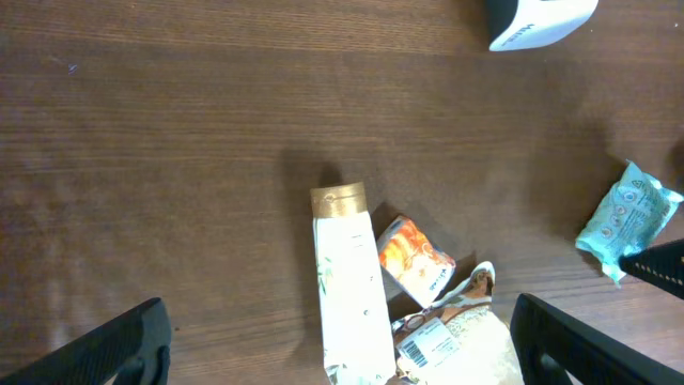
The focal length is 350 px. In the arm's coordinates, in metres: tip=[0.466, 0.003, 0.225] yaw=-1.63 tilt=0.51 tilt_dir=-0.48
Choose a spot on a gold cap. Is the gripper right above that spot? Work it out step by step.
Gold cap: at (338, 201)
Going straight down, the gripper lands at: (285, 229)
Error right in the image ≈ 0.040 m
Error up in the image ≈ 0.026 m
Image right, in the arm's axes = (cos(yaw), sin(yaw)) = (cos(-1.63), sin(-1.63)) = (-0.059, -0.998)
Image up, in the arm's axes = (-sin(yaw), cos(yaw)) = (0.998, -0.059)
Move = error right × image right + error up × image up = 0.040 × (-0.059, -0.998) + 0.026 × (0.998, -0.059) = (0.024, -0.041) m
New position = tip + move = (0.466, 0.003) + (0.024, -0.041) = (0.490, -0.038) m
Length of the move = √(0.024² + (-0.041)²) = 0.048 m
Lined up (within 0.02 m)? 0.048 ≥ 0.02, so no
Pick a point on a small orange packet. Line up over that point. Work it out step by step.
Small orange packet: at (421, 267)
Going straight down, the gripper lands at: (285, 229)
Error right in the image ≈ 0.123 m
Error up in the image ≈ -0.036 m
Image right, in the arm's axes = (cos(yaw), sin(yaw)) = (cos(-1.63), sin(-1.63)) = (-0.059, -0.998)
Image up, in the arm's axes = (-sin(yaw), cos(yaw)) = (0.998, -0.059)
Move = error right × image right + error up × image up = 0.123 × (-0.059, -0.998) + (-0.036) × (0.998, -0.059) = (-0.043, -0.121) m
New position = tip + move = (0.466, 0.003) + (-0.043, -0.121) = (0.423, -0.118) m
Length of the move = √((-0.043)² + (-0.121)²) = 0.128 m
Lined up before moving (within 0.02 m)? 0.128 ≥ 0.02, so no
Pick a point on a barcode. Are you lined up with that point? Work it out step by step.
Barcode: at (412, 351)
Going straight down, the gripper lands at: (285, 229)
Error right in the image ≈ 0.114 m
Error up in the image ≈ -0.112 m
Image right, in the arm's axes = (cos(yaw), sin(yaw)) = (cos(-1.63), sin(-1.63)) = (-0.059, -0.998)
Image up, in the arm's axes = (-sin(yaw), cos(yaw)) = (0.998, -0.059)
Move = error right × image right + error up × image up = 0.114 × (-0.059, -0.998) + (-0.112) × (0.998, -0.059) = (-0.119, -0.107) m
New position = tip + move = (0.466, 0.003) + (-0.119, -0.107) = (0.347, -0.104) m
Length of the move = √((-0.119)² + (-0.107)²) = 0.160 m
Lined up (within 0.02 m)? 0.160 ≥ 0.02, so no
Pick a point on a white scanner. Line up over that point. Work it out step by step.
White scanner: at (530, 22)
Going straight down, the gripper lands at: (285, 229)
Error right in the image ≈ 0.216 m
Error up in the image ≈ 0.191 m
Image right, in the arm's axes = (cos(yaw), sin(yaw)) = (cos(-1.63), sin(-1.63)) = (-0.059, -0.998)
Image up, in the arm's axes = (-sin(yaw), cos(yaw)) = (0.998, -0.059)
Move = error right × image right + error up × image up = 0.216 × (-0.059, -0.998) + 0.191 × (0.998, -0.059) = (0.178, -0.227) m
New position = tip + move = (0.466, 0.003) + (0.178, -0.227) = (0.644, -0.224) m
Length of the move = √(0.178² + (-0.227)²) = 0.288 m
Lined up before moving (within 0.02 m)? 0.288 ≥ 0.02, so no
